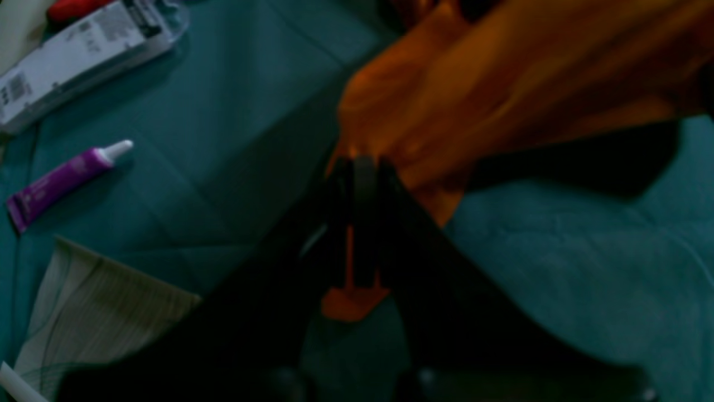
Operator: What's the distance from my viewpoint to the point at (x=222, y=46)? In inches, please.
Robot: 8.9 inches.
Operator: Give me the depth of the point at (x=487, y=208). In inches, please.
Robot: 8.0 inches.
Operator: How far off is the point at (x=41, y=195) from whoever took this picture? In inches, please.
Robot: 7.1 inches.
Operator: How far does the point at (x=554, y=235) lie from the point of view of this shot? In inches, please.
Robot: 7.9 inches.
